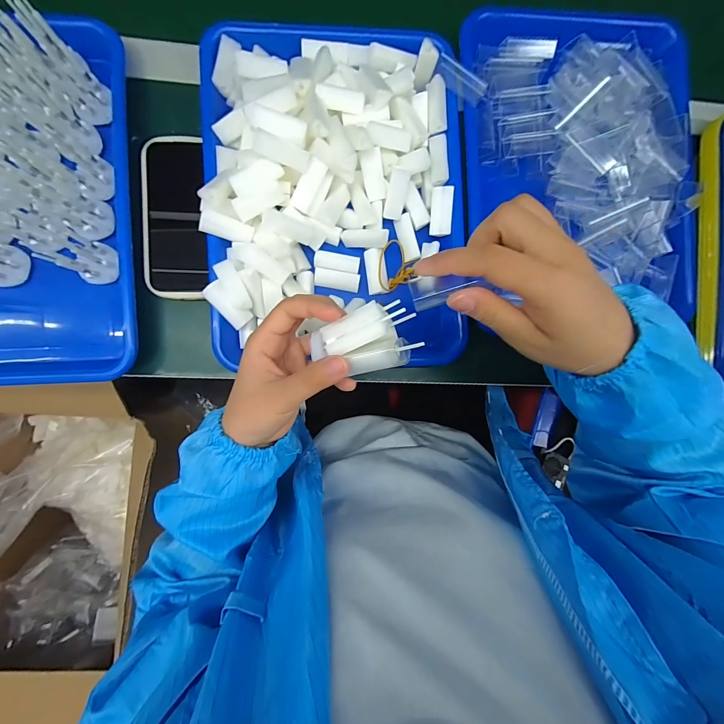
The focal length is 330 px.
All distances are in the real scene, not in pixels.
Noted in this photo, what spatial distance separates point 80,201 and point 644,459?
0.522m

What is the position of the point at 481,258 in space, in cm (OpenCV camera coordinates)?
(6.7, -5.9, 18.8)

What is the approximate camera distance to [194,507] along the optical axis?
0.264 metres

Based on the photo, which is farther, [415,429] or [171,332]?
[415,429]

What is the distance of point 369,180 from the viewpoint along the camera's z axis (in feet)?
1.078

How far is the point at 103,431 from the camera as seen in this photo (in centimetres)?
68.1

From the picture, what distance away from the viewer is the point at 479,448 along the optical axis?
46.4cm

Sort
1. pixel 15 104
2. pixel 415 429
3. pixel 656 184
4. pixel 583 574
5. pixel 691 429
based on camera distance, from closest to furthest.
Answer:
pixel 583 574
pixel 691 429
pixel 15 104
pixel 656 184
pixel 415 429

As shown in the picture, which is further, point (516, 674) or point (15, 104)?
point (15, 104)

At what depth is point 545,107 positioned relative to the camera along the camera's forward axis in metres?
0.347

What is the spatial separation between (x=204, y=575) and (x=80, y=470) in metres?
0.537

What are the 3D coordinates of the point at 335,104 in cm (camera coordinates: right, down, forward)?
(-2.4, -24.0, 31.0)

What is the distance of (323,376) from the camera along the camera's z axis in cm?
22.8

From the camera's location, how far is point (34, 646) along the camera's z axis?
2.204ft

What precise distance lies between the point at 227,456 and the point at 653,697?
27.0cm

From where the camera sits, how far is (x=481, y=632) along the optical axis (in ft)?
0.607

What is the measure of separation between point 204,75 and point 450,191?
0.256 meters

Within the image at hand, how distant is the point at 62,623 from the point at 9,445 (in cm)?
38.2

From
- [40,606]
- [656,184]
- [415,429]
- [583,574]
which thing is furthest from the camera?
[40,606]

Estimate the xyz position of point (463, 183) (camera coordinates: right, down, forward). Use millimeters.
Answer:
(102, -179, 335)

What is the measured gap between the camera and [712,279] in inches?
13.75

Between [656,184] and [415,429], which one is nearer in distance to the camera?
[656,184]

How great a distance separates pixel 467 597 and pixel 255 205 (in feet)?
1.127
